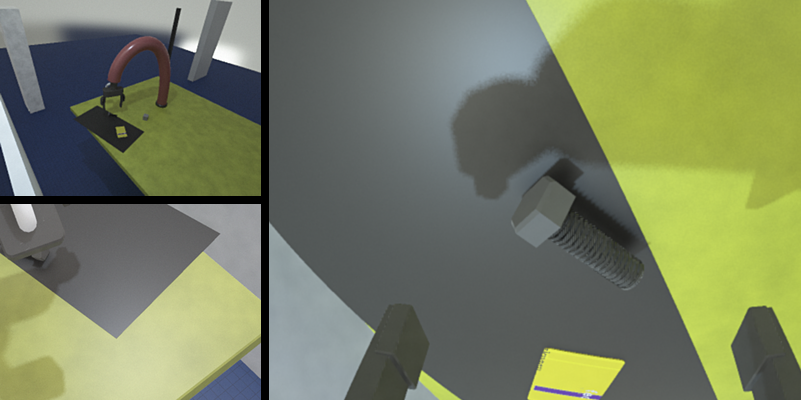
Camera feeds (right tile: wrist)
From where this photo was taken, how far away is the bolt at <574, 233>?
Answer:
5.9 in
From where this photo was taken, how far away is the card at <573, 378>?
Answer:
10.0 in
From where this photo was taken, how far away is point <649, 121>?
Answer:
5.5 in
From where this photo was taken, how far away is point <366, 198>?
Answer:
7.2 in
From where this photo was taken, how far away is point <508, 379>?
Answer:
10.6 in
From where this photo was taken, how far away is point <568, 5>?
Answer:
4.7 in
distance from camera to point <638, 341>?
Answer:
8.6 in
